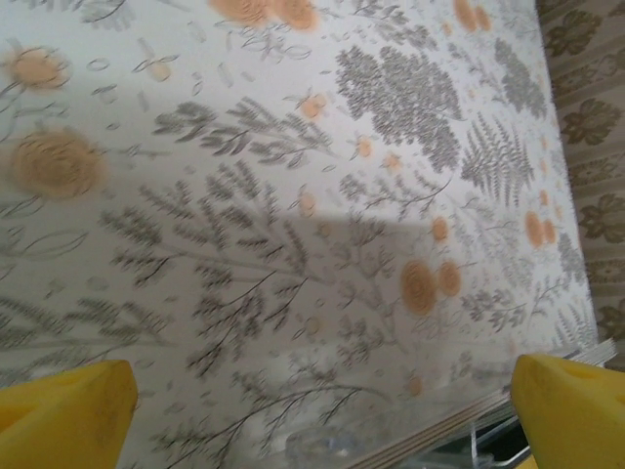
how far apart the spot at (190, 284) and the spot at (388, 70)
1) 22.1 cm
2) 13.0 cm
1
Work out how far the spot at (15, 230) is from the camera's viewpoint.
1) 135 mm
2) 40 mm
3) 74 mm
1
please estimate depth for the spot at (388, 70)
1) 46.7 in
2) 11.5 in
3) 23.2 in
2
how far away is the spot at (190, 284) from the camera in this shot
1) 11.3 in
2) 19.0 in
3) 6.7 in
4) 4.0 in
3
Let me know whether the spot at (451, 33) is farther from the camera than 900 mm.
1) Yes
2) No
2
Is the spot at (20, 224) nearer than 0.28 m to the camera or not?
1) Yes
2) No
1
